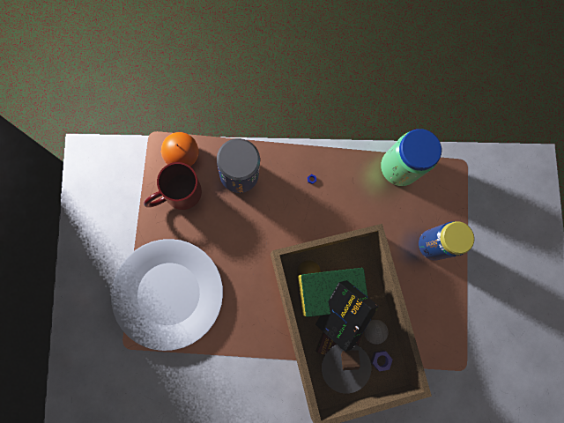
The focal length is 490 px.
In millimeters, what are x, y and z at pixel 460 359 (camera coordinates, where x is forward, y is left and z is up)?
(906, -330, -273)

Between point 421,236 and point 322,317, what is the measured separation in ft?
0.833

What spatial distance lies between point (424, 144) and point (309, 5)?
104.3 cm

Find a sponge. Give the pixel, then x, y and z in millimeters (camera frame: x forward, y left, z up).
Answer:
[324,288], at (829, -72, -131)

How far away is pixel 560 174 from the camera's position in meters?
1.646

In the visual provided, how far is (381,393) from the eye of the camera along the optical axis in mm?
877

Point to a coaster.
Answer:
(342, 376)

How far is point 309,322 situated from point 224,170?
0.318 meters

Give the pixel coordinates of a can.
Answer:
[238, 165]

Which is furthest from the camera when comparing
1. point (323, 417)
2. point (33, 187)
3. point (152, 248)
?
point (33, 187)

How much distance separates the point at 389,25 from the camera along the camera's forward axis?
1697mm

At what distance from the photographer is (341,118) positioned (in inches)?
63.98

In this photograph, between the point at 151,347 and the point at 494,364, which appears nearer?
the point at 151,347

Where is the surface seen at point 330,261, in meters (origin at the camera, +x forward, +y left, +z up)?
(0.918, -0.092, -0.093)

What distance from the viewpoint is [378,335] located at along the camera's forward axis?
2.817ft

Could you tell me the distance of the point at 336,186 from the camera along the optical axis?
947 millimetres

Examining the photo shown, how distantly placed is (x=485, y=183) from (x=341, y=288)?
389 mm

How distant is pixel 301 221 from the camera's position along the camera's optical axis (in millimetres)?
930

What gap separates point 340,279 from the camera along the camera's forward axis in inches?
32.86

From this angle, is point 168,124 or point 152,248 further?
point 168,124

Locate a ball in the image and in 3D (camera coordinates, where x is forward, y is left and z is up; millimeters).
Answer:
(375, 331), at (860, -165, -211)
